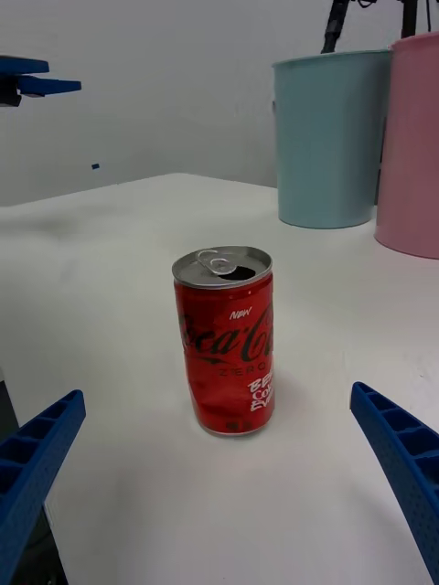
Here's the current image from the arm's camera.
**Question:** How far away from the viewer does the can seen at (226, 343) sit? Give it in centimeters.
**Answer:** 18.0 cm

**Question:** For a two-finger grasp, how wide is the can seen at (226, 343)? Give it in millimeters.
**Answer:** 49 mm

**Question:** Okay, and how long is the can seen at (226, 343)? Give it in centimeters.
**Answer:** 10.9 cm

